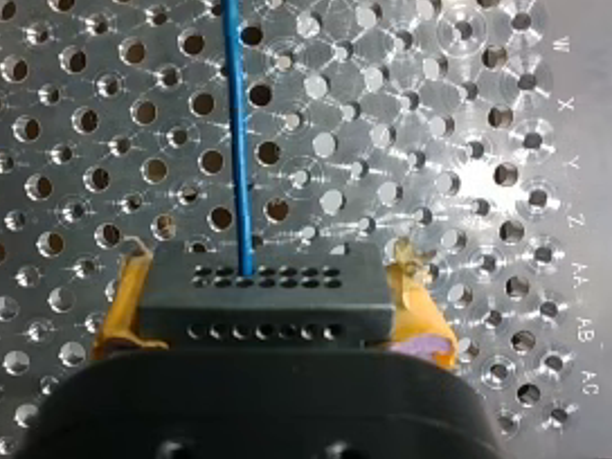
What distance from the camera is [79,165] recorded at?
22.8 cm

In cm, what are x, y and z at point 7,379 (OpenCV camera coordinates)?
(-10.7, 5.4, 23.6)

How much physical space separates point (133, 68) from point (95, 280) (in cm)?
7.4

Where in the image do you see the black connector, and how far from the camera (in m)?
(262,295), 0.109 m

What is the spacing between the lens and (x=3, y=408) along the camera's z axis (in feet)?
0.779

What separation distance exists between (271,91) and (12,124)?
89mm

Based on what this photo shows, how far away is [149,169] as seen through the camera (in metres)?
0.231

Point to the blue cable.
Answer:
(239, 109)

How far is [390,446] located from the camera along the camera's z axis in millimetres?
72

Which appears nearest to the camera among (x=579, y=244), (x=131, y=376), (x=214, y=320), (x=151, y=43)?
(x=131, y=376)

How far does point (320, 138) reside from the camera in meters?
0.233

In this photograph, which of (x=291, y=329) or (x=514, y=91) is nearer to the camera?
(x=291, y=329)

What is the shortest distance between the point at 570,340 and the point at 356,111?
11.3 cm

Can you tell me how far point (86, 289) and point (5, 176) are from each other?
1.87 inches

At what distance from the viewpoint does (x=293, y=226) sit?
23.6cm

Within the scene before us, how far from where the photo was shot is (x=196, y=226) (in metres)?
0.234

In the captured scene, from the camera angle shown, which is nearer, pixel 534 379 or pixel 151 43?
pixel 151 43

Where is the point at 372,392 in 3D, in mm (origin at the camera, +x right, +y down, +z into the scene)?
(8, 19, 79)

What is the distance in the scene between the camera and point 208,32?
225mm
